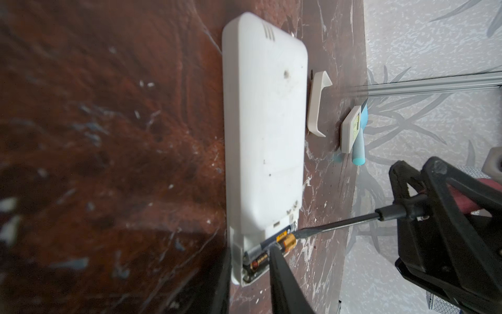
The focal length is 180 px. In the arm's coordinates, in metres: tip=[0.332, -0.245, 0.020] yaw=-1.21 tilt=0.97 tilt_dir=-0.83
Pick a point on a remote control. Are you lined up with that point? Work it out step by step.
Remote control: at (263, 130)
Going straight down, the gripper lands at: (248, 258)
Gap right in the image: about 0.006 m
Gap up in the image: about 0.063 m
Image right, in the arm's axes = (cos(yaw), sin(yaw)) = (cos(-1.21), sin(-1.21)) = (0.353, -0.936)
Image up, in the arm's axes = (-sin(yaw), cos(yaw)) = (0.936, 0.353)
Move = gap right * image right + gap up * image up = 0.006 * (0.353, -0.936) + 0.063 * (0.936, 0.353) = (0.061, 0.017) m
Target = tip + move = (0.332, -0.245) + (0.061, 0.017) = (0.393, -0.228) m
Distance to move = sqrt(0.061^2 + 0.017^2) = 0.063 m
Lined up (within 0.02 m)? 0.063 >= 0.02, so no
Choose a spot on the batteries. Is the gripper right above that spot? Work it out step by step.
Batteries: at (286, 242)
Going straight down, the gripper lands at: (248, 258)
Gap right in the image: about 0.028 m
Gap up in the image: about -0.003 m
Image right, in the arm's axes = (cos(yaw), sin(yaw)) = (cos(-1.21), sin(-1.21)) = (0.353, -0.936)
Image up, in the arm's axes = (-sin(yaw), cos(yaw)) = (0.936, 0.353)
Move = gap right * image right + gap up * image up = 0.028 * (0.353, -0.936) + (-0.003) * (0.936, 0.353) = (0.007, -0.027) m
Target = tip + move = (0.332, -0.245) + (0.007, -0.027) = (0.339, -0.272) m
Distance to move = sqrt(0.007^2 + (-0.027)^2) = 0.028 m
Lined up (within 0.02 m)? 0.028 >= 0.02, so no
